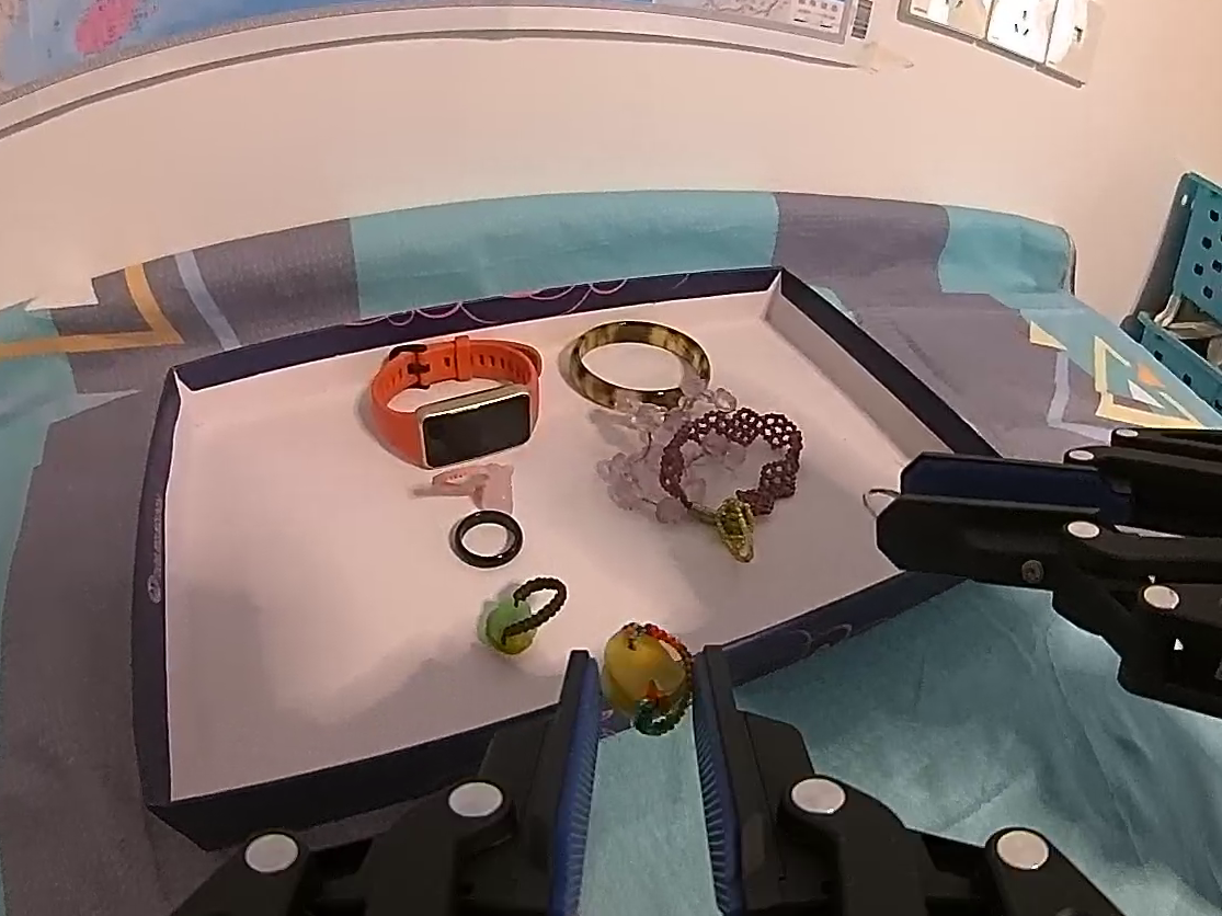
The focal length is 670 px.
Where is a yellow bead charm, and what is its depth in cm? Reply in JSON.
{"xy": [635, 676], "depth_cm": 12.2}
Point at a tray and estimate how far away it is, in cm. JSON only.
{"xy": [155, 561], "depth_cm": 16.4}
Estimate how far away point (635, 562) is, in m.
0.219
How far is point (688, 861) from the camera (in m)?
0.152
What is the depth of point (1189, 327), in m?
0.656
